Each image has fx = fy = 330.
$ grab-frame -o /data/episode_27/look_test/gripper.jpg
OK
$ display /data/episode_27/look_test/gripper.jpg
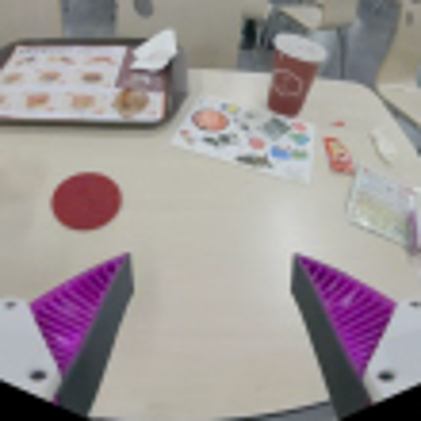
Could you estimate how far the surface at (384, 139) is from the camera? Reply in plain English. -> The camera sees the surface at (384, 139) at a depth of 0.547 m.
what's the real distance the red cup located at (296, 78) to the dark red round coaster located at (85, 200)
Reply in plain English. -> From the red cup located at (296, 78) to the dark red round coaster located at (85, 200) it is 0.365 m.
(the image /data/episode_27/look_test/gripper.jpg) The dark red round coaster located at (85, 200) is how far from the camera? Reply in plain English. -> The dark red round coaster located at (85, 200) lies at roughly 0.399 m from the camera.
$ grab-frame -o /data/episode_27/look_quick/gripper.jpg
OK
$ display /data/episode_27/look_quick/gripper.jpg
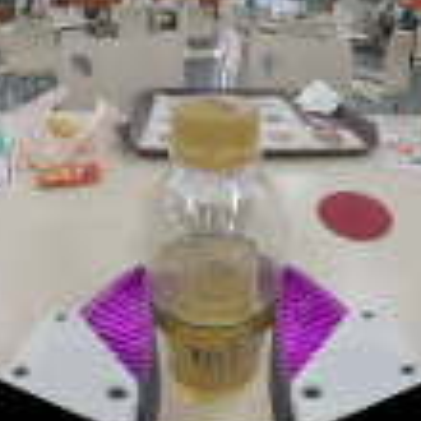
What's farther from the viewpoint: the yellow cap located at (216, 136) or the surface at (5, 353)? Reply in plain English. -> Between the yellow cap located at (216, 136) and the surface at (5, 353), the object deeper in the scene is the surface at (5, 353).
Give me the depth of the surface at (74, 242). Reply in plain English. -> In camera coordinates, the surface at (74, 242) has a depth of 0.310 m.
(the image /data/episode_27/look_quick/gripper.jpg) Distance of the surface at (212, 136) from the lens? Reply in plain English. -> The surface at (212, 136) has a depth from the camera of 0.090 m.
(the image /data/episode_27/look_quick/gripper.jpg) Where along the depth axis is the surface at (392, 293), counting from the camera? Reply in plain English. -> The distance between the lens and the surface at (392, 293) is 0.262 m.
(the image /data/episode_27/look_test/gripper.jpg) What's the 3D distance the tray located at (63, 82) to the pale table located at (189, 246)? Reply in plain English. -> Measured point to point, the tray located at (63, 82) and the pale table located at (189, 246) are 0.392 m apart.
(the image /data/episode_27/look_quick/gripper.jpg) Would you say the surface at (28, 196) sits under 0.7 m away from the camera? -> yes
